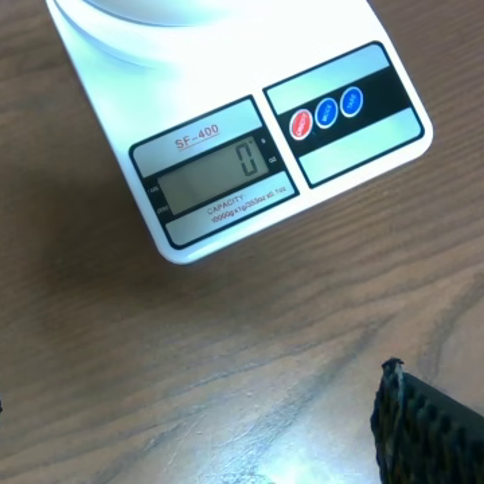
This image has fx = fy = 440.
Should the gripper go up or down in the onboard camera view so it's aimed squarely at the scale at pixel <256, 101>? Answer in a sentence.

From the wrist cam's viewpoint, getting the tool on the scale means going up.

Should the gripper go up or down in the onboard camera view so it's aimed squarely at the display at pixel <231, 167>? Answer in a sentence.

From the wrist cam's viewpoint, getting the tool on the display at pixel <231, 167> means going up.

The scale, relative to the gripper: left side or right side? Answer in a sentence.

In this image, the scale sits on the gripper's right.

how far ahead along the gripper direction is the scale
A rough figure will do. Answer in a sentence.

The axial distance from the jaws to the scale is 15 cm.

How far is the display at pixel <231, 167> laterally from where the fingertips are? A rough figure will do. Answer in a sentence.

For the fingers to line up with the display at pixel <231, 167>, the hand should shift 2 cm to the right.

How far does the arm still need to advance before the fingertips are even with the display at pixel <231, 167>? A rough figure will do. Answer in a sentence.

Along the tool axis, the display at pixel <231, 167> sits beyond the tool tip by 14 cm.

